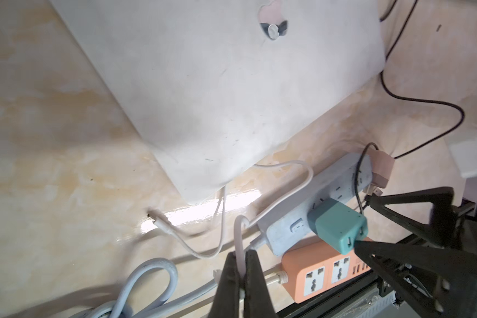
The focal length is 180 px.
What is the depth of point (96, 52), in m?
0.127
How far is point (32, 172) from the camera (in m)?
0.133
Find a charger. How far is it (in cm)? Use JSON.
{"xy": [336, 222], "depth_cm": 19.2}
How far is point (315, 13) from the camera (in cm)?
18.9
